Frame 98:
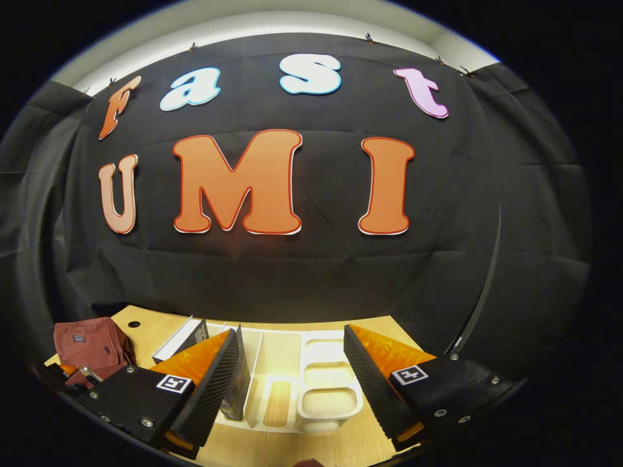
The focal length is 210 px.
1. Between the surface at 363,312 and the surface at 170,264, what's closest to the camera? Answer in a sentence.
Comparing the surface at 363,312 and the surface at 170,264, the smaller distance from the camera belongs to the surface at 170,264.
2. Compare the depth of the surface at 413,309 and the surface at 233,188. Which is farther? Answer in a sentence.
When the surface at 413,309 and the surface at 233,188 are compared by camera distance, the farther is the surface at 413,309.
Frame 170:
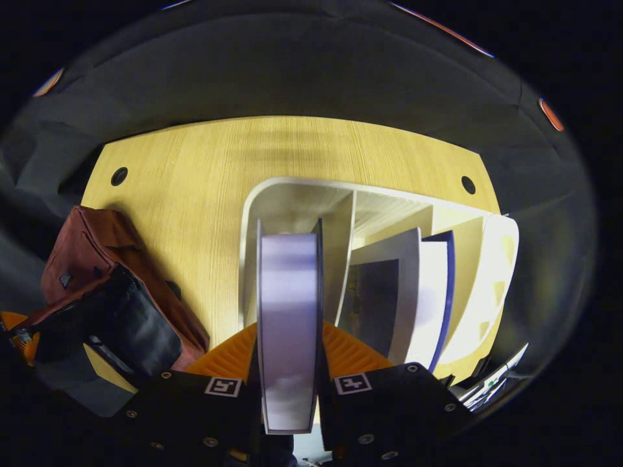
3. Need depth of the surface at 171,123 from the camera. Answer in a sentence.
From where the picture was taken, the surface at 171,123 is about 0.320 m away.
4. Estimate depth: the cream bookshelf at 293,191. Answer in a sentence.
From the lens, the cream bookshelf at 293,191 is about 0.168 m away.
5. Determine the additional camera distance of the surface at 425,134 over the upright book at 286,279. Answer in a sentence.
Taking the upright book at 286,279 as the reference, the surface at 425,134 is farther away by 0.295 m.
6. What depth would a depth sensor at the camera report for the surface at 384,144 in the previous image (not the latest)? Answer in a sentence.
The camera sees the surface at 384,144 in the previous image (not the latest) at a depth of 0.479 m.
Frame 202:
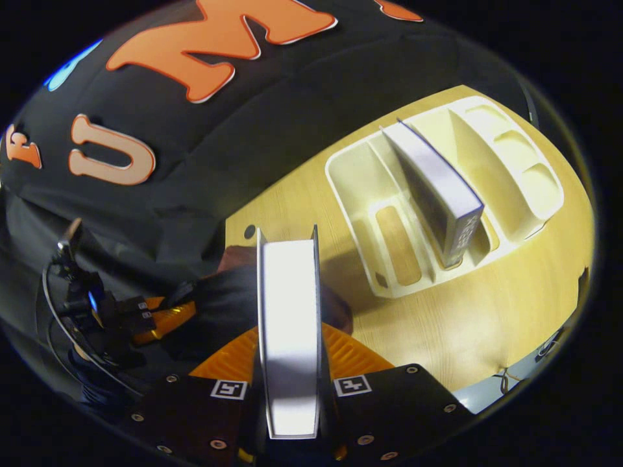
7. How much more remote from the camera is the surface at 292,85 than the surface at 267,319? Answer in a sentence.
Relative to the surface at 267,319, the surface at 292,85 is further back by 0.224 m.
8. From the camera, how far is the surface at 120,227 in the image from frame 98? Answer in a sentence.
The surface at 120,227 in the image from frame 98 sits 0.491 m from the camera.
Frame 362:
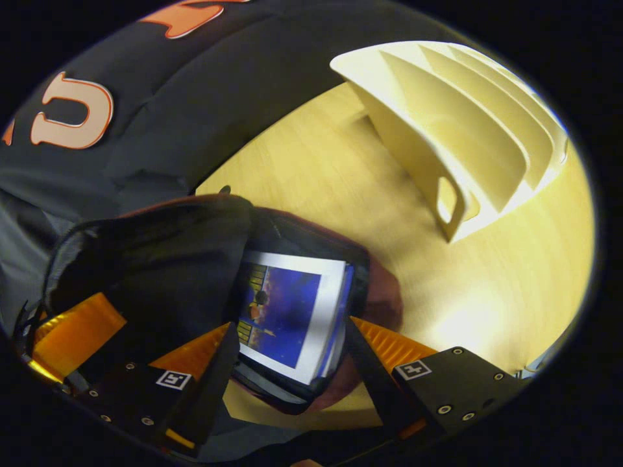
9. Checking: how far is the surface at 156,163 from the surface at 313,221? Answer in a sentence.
The actual distance between the surface at 156,163 and the surface at 313,221 is close to 0.463 m.
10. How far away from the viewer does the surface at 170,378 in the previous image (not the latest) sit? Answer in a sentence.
The distance from the camera to the surface at 170,378 in the previous image (not the latest) is 0.051 m.
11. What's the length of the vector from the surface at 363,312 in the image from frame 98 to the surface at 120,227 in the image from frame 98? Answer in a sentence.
Taking depth into account, the surface at 363,312 in the image from frame 98 and the surface at 120,227 in the image from frame 98 are 0.920 m apart.
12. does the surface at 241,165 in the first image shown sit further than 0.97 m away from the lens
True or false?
False.
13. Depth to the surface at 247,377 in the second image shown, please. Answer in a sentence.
The camera sees the surface at 247,377 in the second image shown at a depth of 0.070 m.
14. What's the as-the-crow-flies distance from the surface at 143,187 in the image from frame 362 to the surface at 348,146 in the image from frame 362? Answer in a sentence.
A string stretched from the surface at 143,187 in the image from frame 362 to the surface at 348,146 in the image from frame 362 would measure 0.588 m.
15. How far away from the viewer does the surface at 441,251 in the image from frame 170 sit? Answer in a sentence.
As far as I can tell, the surface at 441,251 in the image from frame 170 is 0.109 m from the camera.
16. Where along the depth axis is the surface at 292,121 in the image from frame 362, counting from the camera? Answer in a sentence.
The distance between the lens and the surface at 292,121 in the image from frame 362 is 0.455 m.
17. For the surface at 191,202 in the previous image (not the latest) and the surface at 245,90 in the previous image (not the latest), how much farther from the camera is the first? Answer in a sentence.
The distance from the camera to the surface at 191,202 in the previous image (not the latest) exceeds that to the surface at 245,90 in the previous image (not the latest) by 0.313 m.
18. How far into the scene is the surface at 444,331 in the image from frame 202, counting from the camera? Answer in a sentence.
Along the camera's viewing axis, the surface at 444,331 in the image from frame 202 is 0.284 m out.
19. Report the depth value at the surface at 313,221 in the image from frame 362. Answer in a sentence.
The image puts the surface at 313,221 in the image from frame 362 at a depth of 0.345 m.
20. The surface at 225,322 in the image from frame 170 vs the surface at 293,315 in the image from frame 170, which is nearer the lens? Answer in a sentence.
Of the surface at 225,322 in the image from frame 170 and the surface at 293,315 in the image from frame 170, the one in front from the camera's view is the surface at 293,315 in the image from frame 170.
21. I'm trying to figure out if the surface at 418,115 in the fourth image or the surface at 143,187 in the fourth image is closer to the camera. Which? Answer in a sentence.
Of the surface at 143,187 in the fourth image and the surface at 418,115 in the fourth image, the one nearer the lens is the surface at 418,115 in the fourth image.
